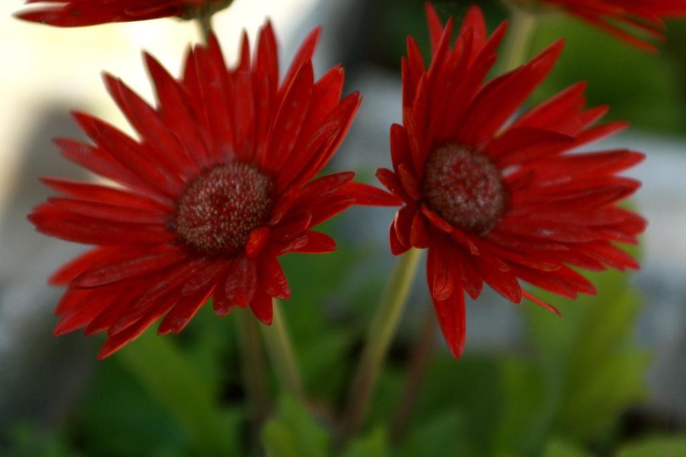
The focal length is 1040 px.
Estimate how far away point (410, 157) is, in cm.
24.8
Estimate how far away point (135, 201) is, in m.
0.280
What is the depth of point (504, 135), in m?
0.269
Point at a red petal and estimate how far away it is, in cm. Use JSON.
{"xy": [453, 321], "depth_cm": 24.1}
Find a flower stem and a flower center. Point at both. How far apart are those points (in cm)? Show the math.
Flower stem: at (378, 342), depth ≈ 29.8 cm
Flower center: at (224, 208), depth ≈ 27.5 cm
Offset across the image ≈ 5.6 cm
Depth offset = 29.8 − 27.5 = 2.3 cm
Straight-line distance = √(offset across the image² + depth offset²) = √(5.6² + 2.3²) = 6.1 cm
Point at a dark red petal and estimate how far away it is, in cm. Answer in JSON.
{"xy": [128, 267], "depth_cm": 24.8}
